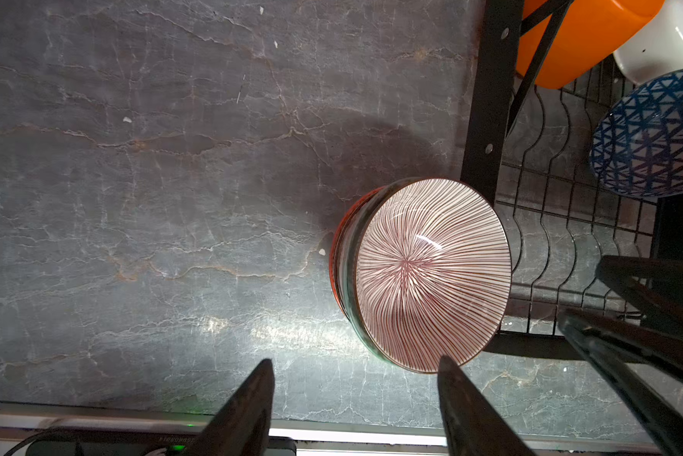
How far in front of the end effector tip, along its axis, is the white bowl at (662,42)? 24 centimeters.
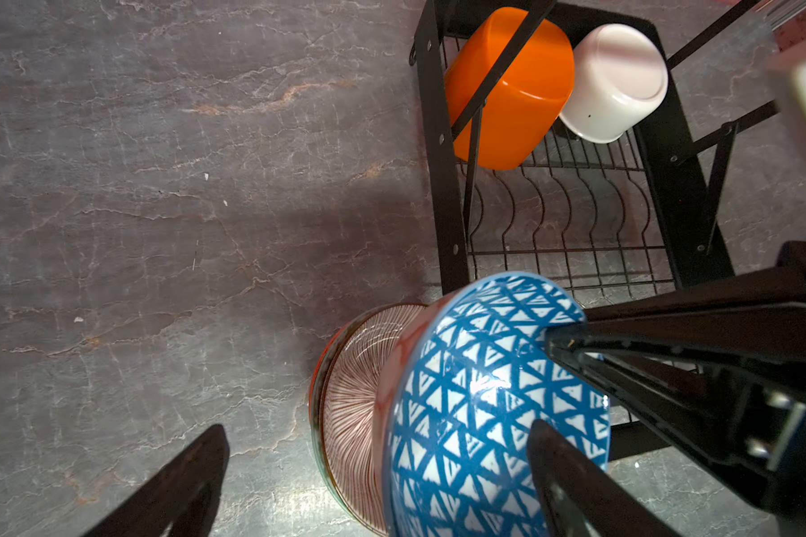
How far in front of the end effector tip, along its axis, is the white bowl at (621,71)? 29 centimeters.
